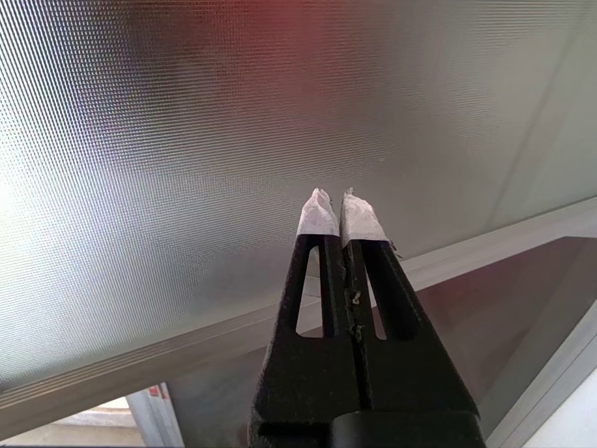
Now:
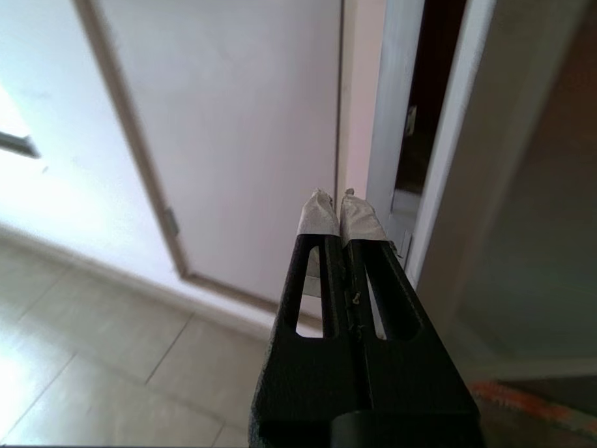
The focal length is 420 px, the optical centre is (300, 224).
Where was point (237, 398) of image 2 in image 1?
out of view
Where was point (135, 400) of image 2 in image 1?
out of view
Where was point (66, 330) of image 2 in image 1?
out of view
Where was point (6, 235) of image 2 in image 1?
out of view
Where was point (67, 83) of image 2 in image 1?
out of view
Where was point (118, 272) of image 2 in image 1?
out of view
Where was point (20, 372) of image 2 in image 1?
out of view
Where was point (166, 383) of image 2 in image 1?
out of view
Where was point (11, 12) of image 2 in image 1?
out of view
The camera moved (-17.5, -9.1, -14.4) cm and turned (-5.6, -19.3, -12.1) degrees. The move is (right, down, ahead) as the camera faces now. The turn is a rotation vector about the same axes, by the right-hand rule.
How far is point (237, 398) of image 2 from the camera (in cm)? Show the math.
Match in image 1: out of view, so can't triangulate
Depth by eye ≈ 133.4 cm
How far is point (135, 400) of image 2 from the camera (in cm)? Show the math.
Match in image 1: out of view, so can't triangulate
Depth by eye ≈ 134.4 cm
